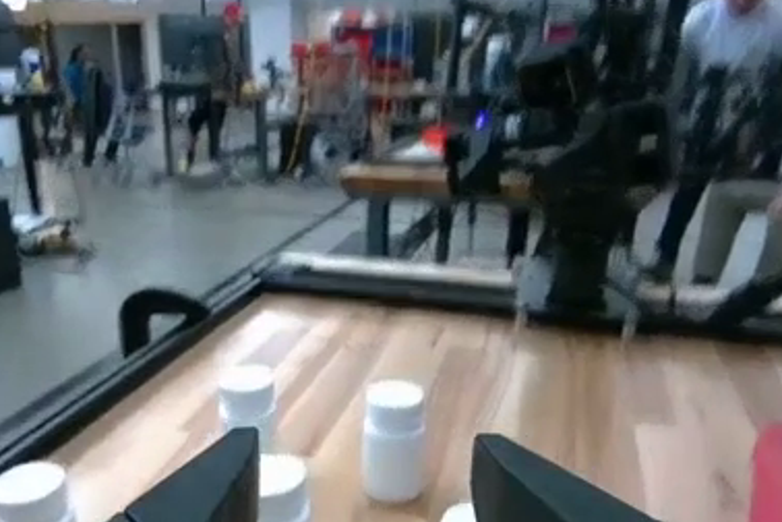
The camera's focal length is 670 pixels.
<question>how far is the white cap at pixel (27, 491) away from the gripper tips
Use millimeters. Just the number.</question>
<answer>271</answer>
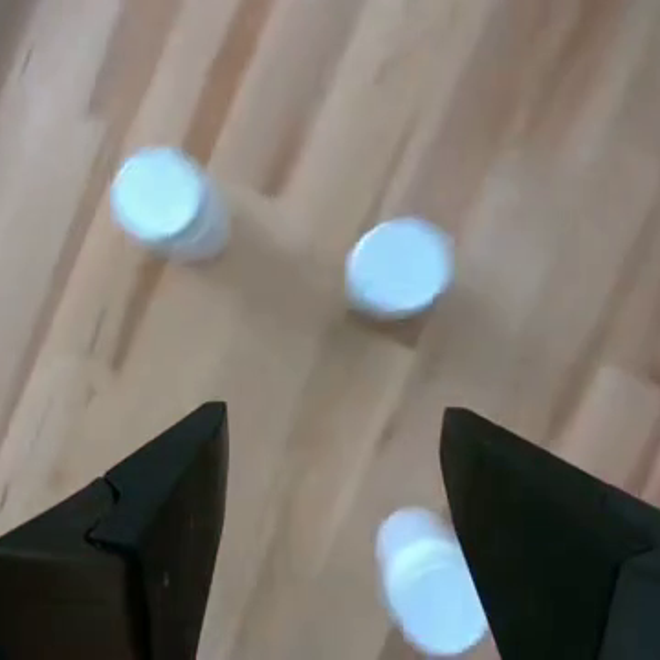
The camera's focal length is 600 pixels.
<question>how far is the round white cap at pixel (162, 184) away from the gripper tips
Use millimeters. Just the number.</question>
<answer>165</answer>
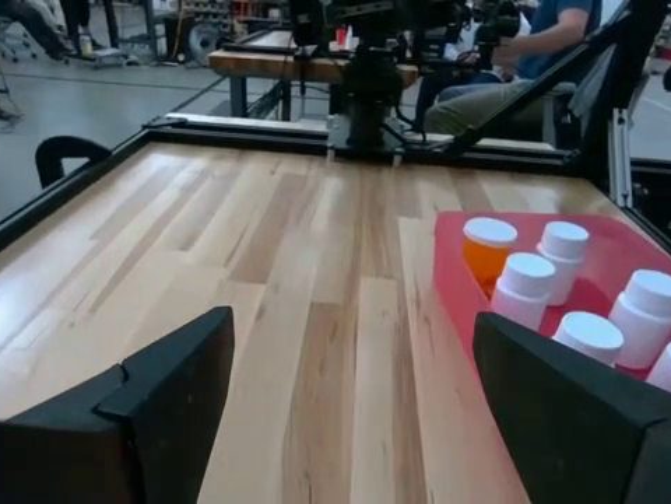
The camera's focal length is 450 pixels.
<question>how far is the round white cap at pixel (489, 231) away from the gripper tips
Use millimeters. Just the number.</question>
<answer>324</answer>
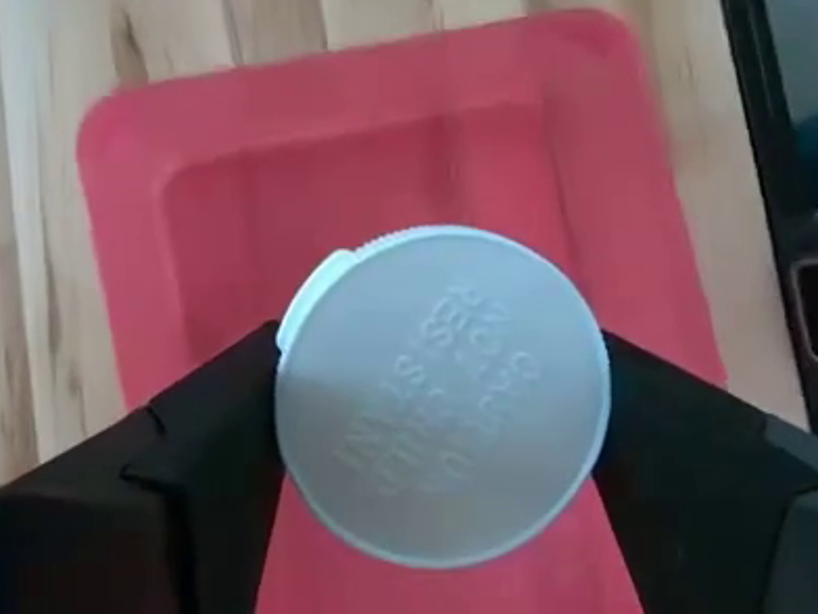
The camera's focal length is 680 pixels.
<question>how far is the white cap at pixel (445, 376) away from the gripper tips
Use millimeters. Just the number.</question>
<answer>21</answer>
